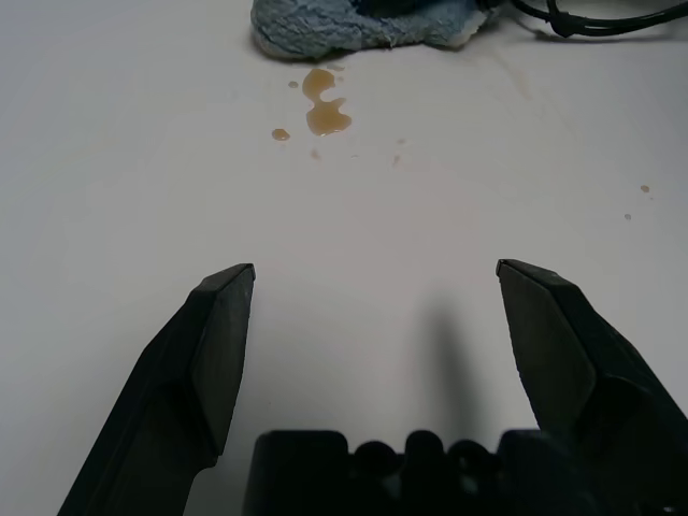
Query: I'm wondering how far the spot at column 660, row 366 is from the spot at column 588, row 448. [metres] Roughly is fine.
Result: 0.11
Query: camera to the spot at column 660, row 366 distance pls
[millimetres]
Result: 165
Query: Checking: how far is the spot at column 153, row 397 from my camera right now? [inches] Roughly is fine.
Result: 3
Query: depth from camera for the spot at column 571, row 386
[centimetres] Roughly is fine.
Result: 9
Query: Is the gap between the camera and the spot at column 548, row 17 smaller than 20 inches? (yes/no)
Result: Yes.
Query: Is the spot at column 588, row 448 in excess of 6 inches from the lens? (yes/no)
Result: No.
